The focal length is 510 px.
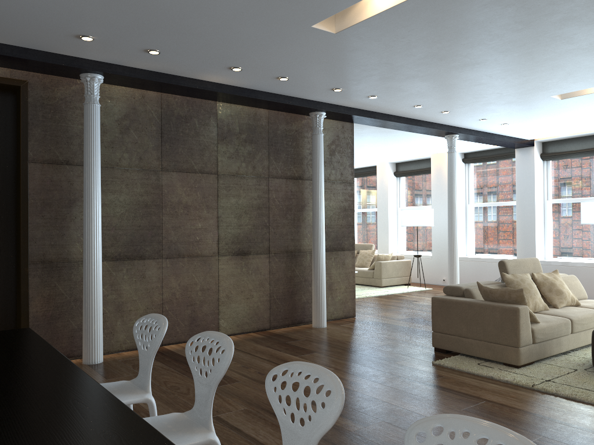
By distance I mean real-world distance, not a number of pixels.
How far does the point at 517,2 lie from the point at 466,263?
8.09m

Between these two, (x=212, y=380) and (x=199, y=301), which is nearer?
(x=212, y=380)

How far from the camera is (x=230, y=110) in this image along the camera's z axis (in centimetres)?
644

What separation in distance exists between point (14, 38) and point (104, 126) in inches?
49.5

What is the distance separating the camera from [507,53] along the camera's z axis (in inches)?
194

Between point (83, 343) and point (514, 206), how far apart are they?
879 cm

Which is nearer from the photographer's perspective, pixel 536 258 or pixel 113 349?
pixel 113 349

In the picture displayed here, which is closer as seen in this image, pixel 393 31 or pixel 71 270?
pixel 393 31

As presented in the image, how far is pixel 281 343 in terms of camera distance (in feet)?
19.6

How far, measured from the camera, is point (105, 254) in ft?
18.0

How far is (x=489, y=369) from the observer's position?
469cm

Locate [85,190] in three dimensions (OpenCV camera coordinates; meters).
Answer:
(-2.11, -0.32, 5.14)

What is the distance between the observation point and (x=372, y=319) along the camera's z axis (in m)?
7.46

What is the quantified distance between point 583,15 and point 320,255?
158 inches

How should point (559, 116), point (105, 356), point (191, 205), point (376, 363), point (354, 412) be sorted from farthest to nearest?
point (559, 116) > point (191, 205) > point (105, 356) > point (376, 363) > point (354, 412)

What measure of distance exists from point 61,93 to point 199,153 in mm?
1624

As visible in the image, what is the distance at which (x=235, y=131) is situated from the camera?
6.48 meters

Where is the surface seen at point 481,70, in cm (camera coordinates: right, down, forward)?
(197, -162, 549)

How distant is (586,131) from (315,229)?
5532 millimetres

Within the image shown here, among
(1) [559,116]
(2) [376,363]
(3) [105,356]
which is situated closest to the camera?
(2) [376,363]

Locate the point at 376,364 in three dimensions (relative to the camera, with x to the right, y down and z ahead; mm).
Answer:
(777, 1382, 5013)

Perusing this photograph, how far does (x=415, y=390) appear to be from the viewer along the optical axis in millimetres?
4181

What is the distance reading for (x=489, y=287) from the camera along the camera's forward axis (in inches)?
200
